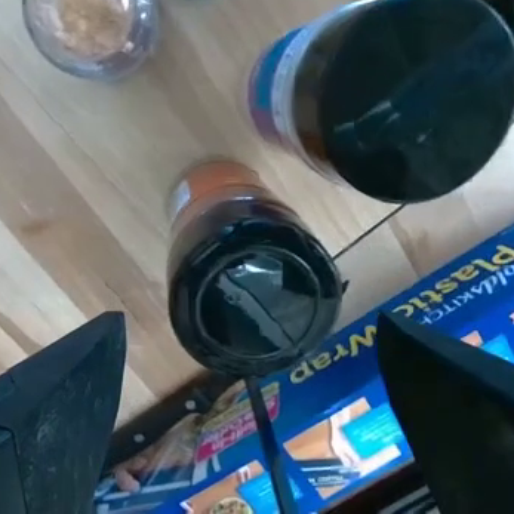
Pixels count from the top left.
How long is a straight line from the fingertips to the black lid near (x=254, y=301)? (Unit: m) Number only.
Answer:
0.012
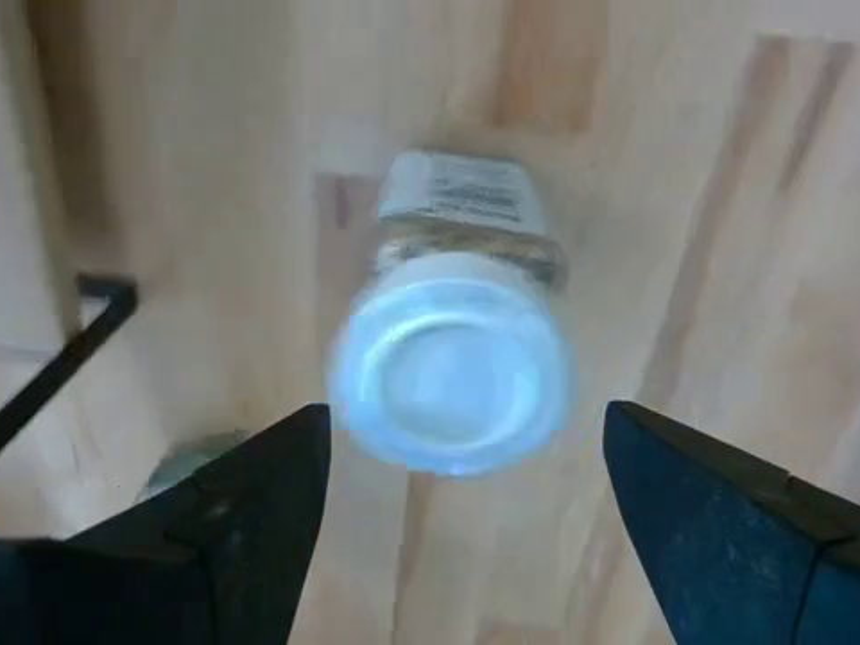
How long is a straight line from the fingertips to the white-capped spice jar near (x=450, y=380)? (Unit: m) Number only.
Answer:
0.010
